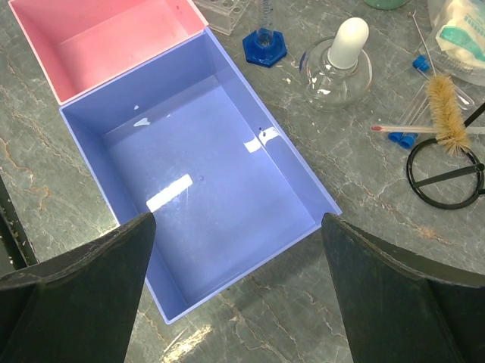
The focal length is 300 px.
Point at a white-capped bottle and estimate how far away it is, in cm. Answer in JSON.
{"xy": [339, 60], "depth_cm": 28.4}
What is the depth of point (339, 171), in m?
0.330
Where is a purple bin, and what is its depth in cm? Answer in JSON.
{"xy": [189, 175], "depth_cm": 33.2}
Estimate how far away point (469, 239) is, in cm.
30.6
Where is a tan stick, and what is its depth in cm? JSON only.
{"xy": [448, 114], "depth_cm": 30.6}
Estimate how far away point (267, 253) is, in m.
0.306
